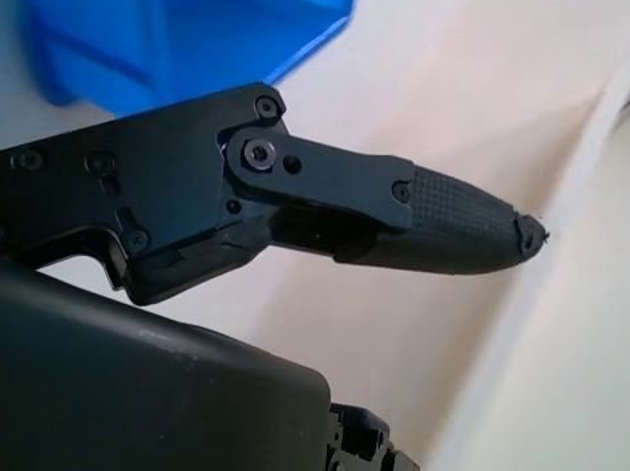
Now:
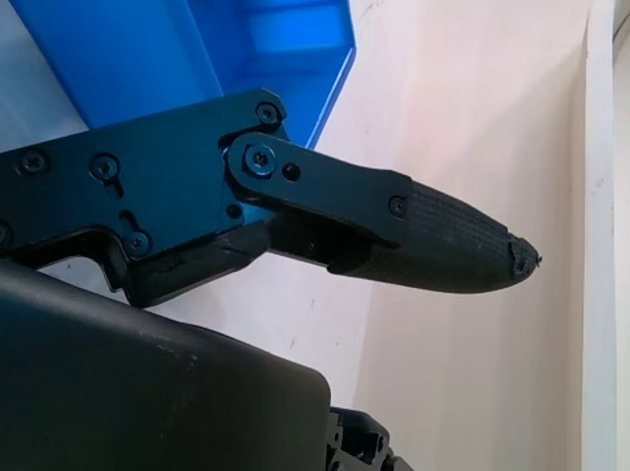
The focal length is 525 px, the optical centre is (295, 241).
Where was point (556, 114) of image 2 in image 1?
[541, 157]
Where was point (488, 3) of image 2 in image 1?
[528, 19]
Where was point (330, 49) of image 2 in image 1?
[324, 9]
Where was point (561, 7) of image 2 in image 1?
[593, 53]
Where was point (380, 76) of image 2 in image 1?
[389, 52]
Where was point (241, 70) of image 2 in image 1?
out of view
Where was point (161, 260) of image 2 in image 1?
on the gripper
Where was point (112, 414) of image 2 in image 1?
on the gripper
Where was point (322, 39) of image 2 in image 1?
out of view
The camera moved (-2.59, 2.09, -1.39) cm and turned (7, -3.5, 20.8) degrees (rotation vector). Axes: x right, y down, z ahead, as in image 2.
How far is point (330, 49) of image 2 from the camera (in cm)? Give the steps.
Same point in image 1: (324, 9)
Lens distortion: small
Without the rotation = (324, 9) rotated by (-7, 3.5, -20.8) degrees = (284, 80)
Parallax in x = 284 - 330 = -46 px
Pixels from centre = 284 - 295 = -11 px
Depth = (focal length * move right - pixels from centre * move ahead) / parallax = (525 * (-2.59) - (-11) * (-1.39)) / (-46) = (-1359.75 - 15.29) / (-46) = -1375.04 / (-46) = 29.9 cm
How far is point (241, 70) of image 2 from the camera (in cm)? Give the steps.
Same point in image 1: out of view, so can't triangulate
Depth: about 30.7 cm
